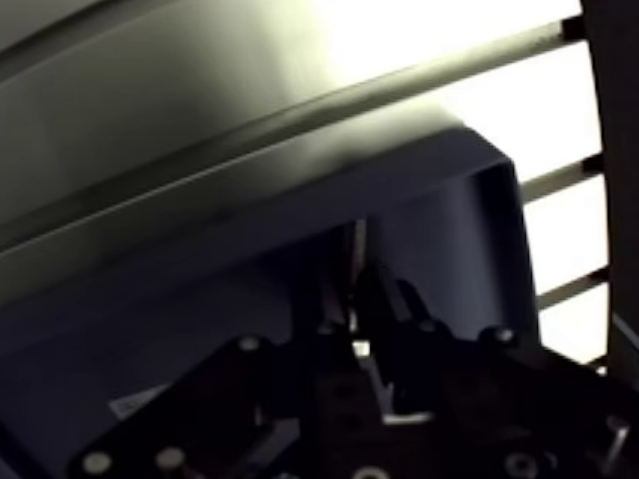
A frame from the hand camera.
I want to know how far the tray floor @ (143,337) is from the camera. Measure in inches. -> 7
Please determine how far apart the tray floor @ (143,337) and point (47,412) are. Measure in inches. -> 2
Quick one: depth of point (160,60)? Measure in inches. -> 6
